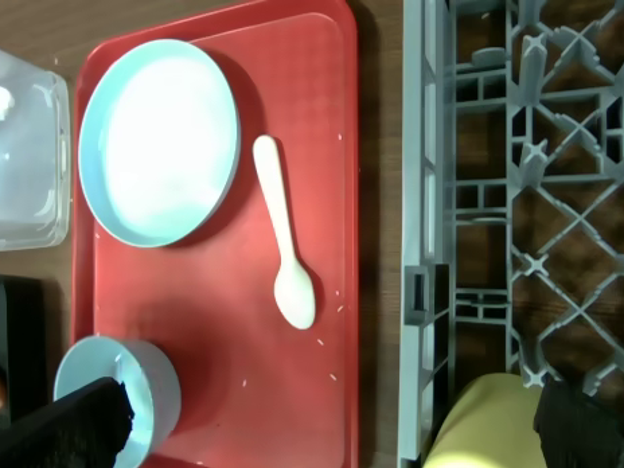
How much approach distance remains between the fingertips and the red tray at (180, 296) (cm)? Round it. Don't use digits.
Twenty-six centimetres
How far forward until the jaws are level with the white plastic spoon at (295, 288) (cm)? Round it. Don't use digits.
Twenty-two centimetres
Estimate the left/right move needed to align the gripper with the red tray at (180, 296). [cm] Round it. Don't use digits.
Left fourteen centimetres
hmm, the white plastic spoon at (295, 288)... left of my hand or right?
Left
